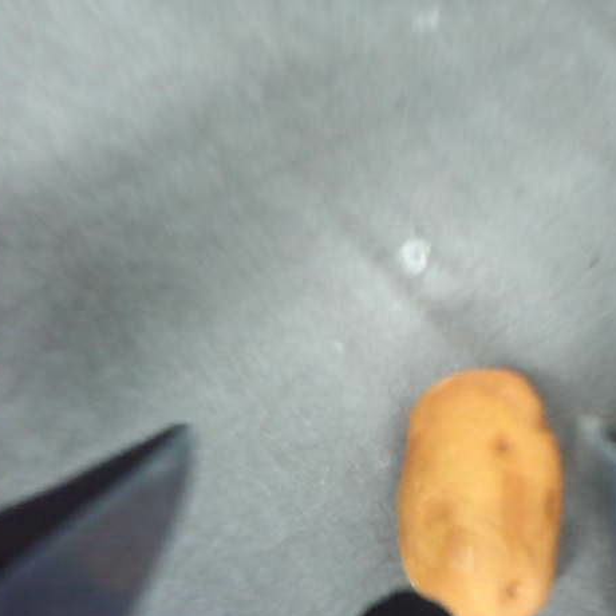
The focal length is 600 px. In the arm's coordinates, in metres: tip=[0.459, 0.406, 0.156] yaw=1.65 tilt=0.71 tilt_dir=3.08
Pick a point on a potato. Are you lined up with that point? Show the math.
Potato: pixel (478, 494)
Going straight down, the gripper lands at: (358, 477)
Offset right in the image: about 0.038 m
Offset up in the image: about -0.008 m
Image right, in the arm's axes = (cos(yaw), sin(yaw)) = (cos(1.65), sin(1.65)) = (-0.079, 0.997)
Image up, in the arm's axes = (-sin(yaw), cos(yaw)) = (-0.997, -0.079)
Move = offset right * image right + offset up * image up = 0.038 * (-0.079, 0.997) + (-0.008) * (-0.997, -0.079) = (0.005, 0.039) m
Target = tip + move = (0.459, 0.406) + (0.005, 0.039) = (0.464, 0.445) m
Length of the move = sqrt(0.005^2 + 0.039^2) = 0.039 m
Lined up (within 0.02 m)? 0.039 >= 0.02, so no
